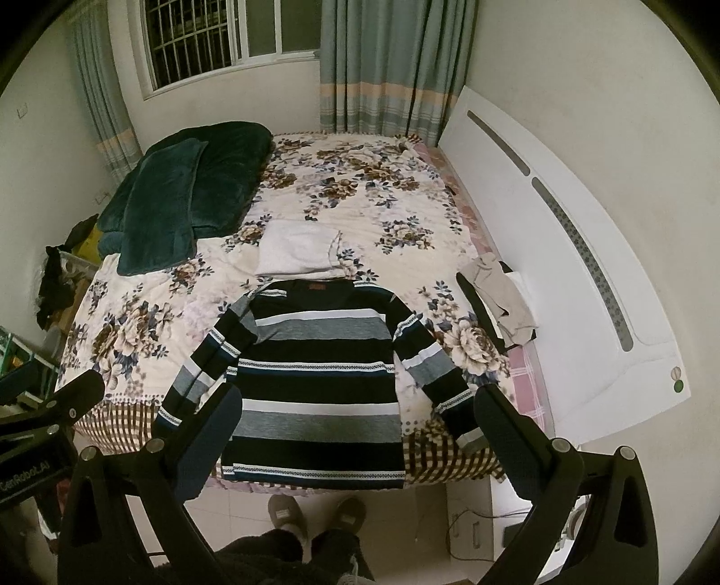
Prompt: Would you say point <566, 391> sits under 40 centimetres away from the camera? Answer yes or no.
Response: no

Prompt: what is distance of point <265, 136> to the camera
Tell me briefly.
Response: Estimated at 117.5 centimetres.

Prompt: Distance of point <222, 264> relative to point <265, 136>? Tell me briefly.
Response: Straight line: 77.5 centimetres.

